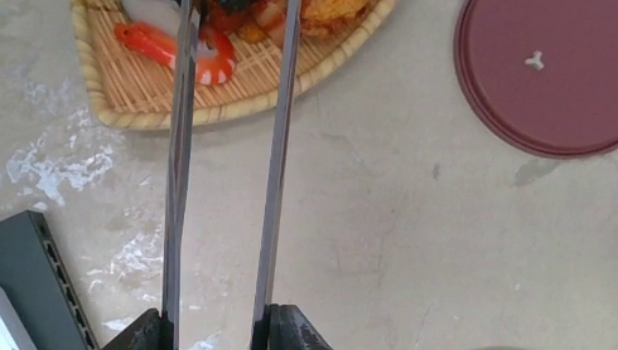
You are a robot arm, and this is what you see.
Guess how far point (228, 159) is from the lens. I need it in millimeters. 352
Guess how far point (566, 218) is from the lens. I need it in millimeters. 376
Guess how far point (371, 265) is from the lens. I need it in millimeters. 355
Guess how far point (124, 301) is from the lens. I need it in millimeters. 330
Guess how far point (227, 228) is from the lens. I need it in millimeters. 346
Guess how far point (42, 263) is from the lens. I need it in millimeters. 304
